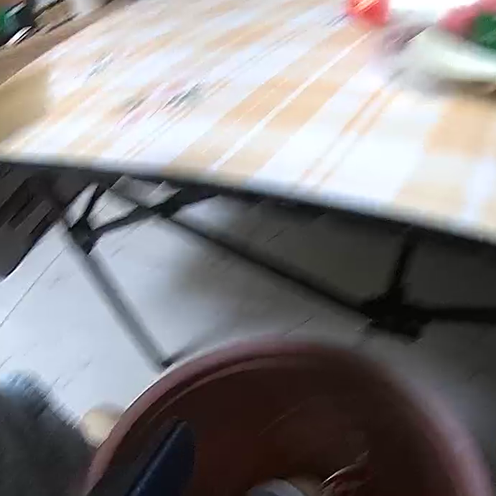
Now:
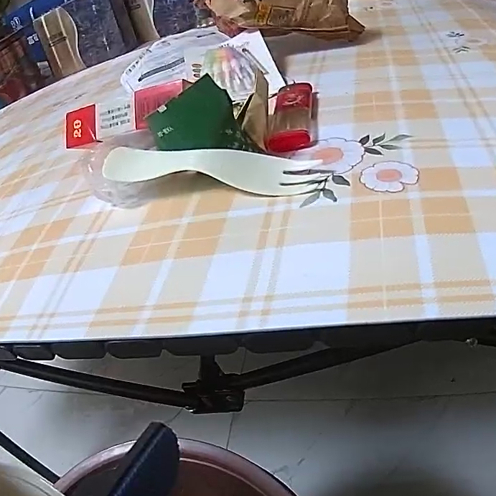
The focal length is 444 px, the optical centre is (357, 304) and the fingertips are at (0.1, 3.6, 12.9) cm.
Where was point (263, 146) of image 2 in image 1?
out of view
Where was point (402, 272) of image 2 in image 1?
out of view
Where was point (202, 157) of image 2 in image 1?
out of view
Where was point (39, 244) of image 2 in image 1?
[293, 100]
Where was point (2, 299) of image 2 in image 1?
[244, 139]
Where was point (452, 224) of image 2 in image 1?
out of view
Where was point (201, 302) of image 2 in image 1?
out of view
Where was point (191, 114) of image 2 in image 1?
out of view
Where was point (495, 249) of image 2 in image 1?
out of view
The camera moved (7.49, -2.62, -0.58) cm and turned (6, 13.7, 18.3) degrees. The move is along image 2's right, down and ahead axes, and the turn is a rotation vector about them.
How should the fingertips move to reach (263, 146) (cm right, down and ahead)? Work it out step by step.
Same point in image 1: out of view, so can't triangulate
Depth by eye ≈ 21.8 cm
Right of the camera ≈ -4.9 cm
Down from the camera ≈ -8.3 cm
Offset = (right, down, depth) − fingertips = (-4.9, -8.3, 21.8) − (0.1, 3.6, 12.9) = (-5.0, -11.9, 8.9) cm
Between the fingers? no
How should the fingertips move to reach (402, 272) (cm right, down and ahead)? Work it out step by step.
Same point in image 1: out of view, so can't triangulate
Depth by eye ≈ 15.6 cm
Right of the camera = (x − centre x) × depth ÷ focal length = (402 − 357) × 15.6 ÷ 444 = 1.6 cm
Down from the camera = (y − centre y) × depth ÷ focal length = (272 − 304) × 15.6 ÷ 444 = -1.1 cm
Offset = (right, down, depth) − fingertips = (1.6, -1.1, 15.6) − (0.1, 3.6, 12.9) = (1.5, -4.7, 2.7) cm
Between the fingers? no
